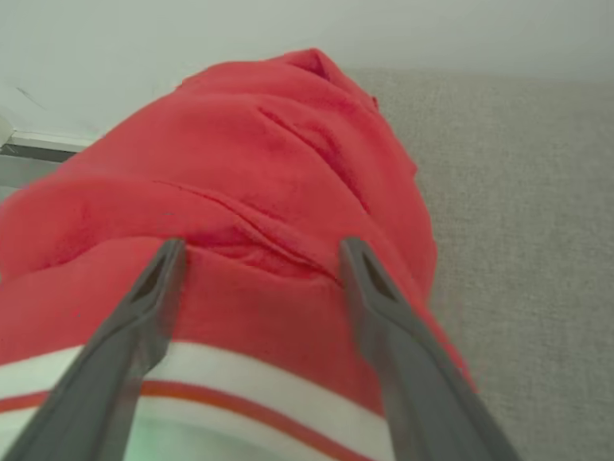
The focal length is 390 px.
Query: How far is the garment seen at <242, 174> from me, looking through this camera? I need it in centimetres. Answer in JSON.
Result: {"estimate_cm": 12.2}
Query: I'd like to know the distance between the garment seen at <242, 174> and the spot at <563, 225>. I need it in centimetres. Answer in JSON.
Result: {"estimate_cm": 14.0}
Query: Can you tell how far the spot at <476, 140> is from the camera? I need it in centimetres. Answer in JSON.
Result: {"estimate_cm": 20.7}
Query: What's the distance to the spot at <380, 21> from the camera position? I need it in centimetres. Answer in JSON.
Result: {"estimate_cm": 35.9}
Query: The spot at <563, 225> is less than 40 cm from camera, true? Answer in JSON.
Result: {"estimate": true}
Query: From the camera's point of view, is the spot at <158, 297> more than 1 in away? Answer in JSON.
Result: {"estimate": true}
